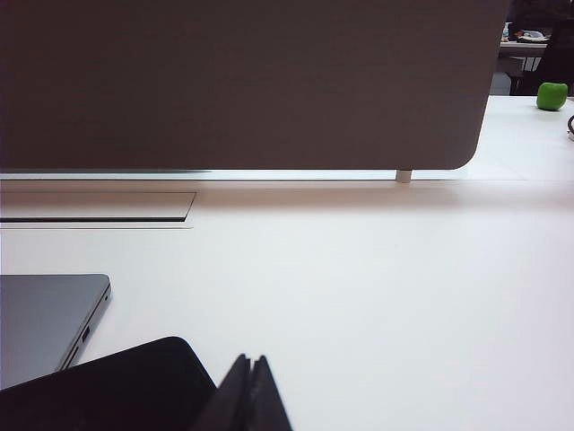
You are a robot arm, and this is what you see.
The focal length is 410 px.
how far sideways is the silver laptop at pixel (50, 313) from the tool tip left: 18.7 centimeters
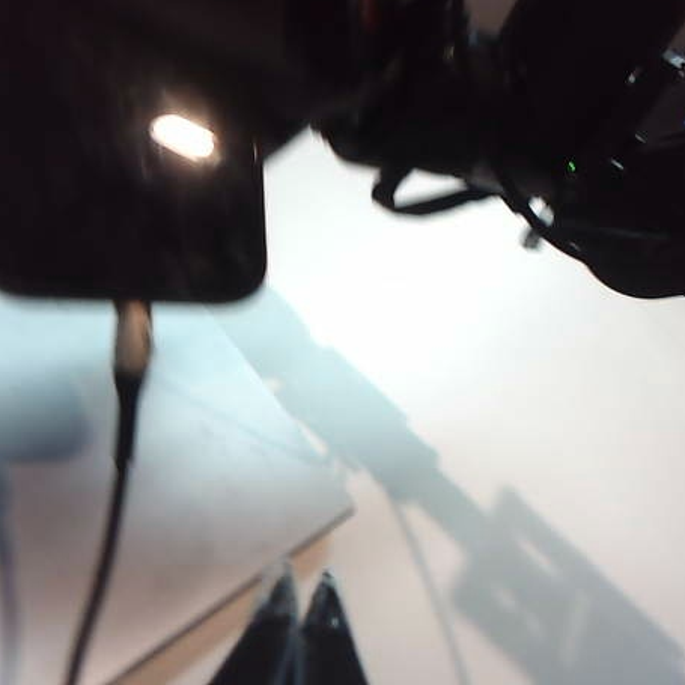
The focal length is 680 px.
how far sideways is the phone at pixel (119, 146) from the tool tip left: 6.3 centimeters
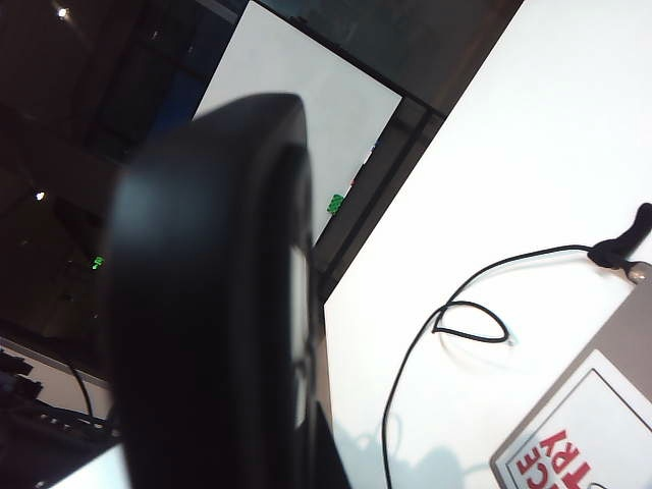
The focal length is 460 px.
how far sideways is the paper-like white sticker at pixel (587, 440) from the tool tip right: 13.5 centimeters
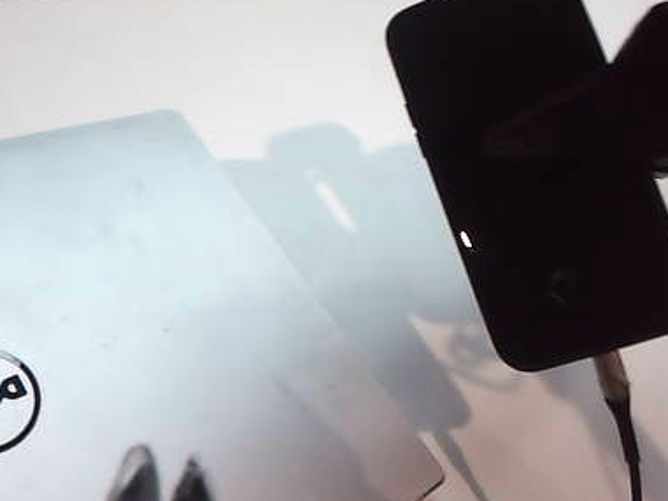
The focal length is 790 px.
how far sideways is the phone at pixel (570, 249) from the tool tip right: 13.6 centimeters
